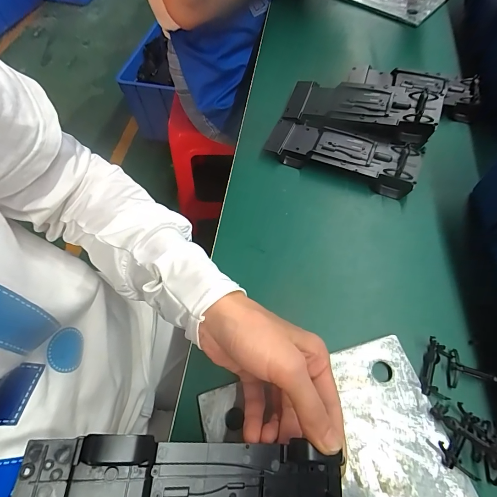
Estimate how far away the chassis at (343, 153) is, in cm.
39.8
